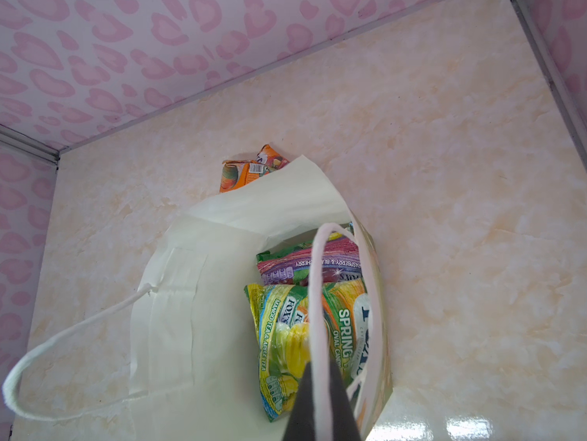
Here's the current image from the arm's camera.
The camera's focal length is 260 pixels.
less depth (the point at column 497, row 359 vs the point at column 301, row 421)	the point at column 301, row 421
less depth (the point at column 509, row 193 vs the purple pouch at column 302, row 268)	the purple pouch at column 302, row 268
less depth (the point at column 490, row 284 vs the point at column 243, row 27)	the point at column 490, row 284
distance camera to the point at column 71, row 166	773 mm
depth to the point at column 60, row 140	812 mm
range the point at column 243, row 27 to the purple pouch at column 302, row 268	493 mm
